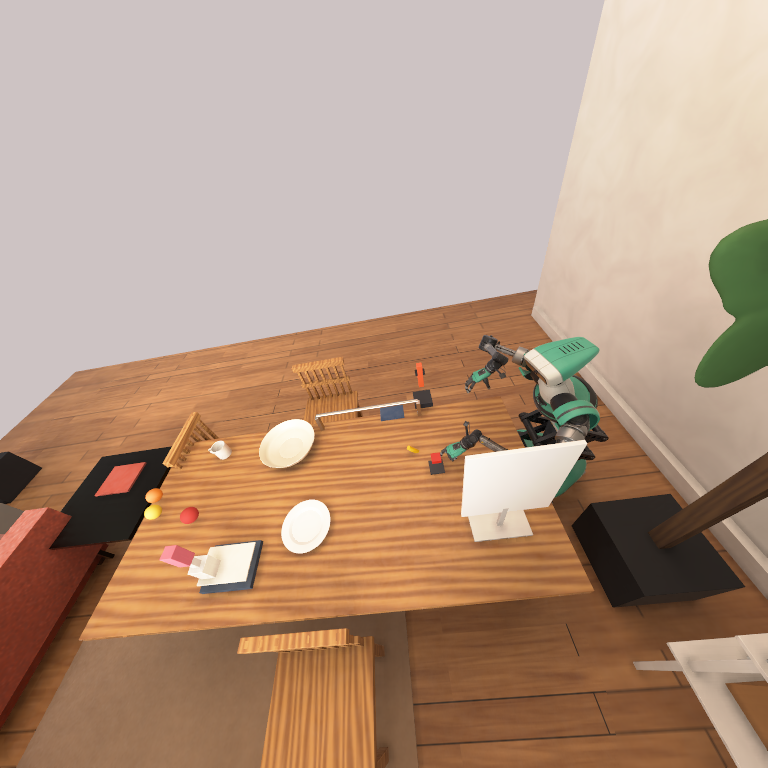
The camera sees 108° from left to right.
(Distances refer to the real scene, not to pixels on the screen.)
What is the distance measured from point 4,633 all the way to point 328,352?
3210 mm

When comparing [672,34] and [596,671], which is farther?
[672,34]

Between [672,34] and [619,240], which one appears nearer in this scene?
[672,34]

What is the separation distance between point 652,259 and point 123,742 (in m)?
4.32

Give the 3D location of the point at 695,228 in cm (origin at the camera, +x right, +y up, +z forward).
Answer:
(180.8, 90.3, 161.6)

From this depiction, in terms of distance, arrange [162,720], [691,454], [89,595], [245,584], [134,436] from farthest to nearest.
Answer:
[134,436] > [89,595] > [691,454] > [162,720] > [245,584]

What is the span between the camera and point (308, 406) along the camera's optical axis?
2.47 metres

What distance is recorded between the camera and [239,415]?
3.20m

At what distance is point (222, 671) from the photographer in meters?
1.66

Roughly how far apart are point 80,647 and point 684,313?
4498mm

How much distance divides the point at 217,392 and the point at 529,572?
3710 mm

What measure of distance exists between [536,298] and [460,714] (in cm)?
379.9

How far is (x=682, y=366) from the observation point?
1.82 meters

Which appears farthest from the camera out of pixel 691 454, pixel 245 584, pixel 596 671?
pixel 691 454

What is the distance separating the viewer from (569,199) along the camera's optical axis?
2.63 meters

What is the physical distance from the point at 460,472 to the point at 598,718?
1.28 meters

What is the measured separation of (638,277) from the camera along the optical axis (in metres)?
2.04

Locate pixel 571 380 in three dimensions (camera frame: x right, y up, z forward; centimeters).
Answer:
(103.1, 1.9, 153.1)

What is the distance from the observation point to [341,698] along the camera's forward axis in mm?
1194

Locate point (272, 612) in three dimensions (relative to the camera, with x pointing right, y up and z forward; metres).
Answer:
(-0.487, -0.998, 1.216)

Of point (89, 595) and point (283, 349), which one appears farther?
point (283, 349)

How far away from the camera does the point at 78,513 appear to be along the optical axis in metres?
2.02

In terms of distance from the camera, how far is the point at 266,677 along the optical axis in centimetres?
160.6
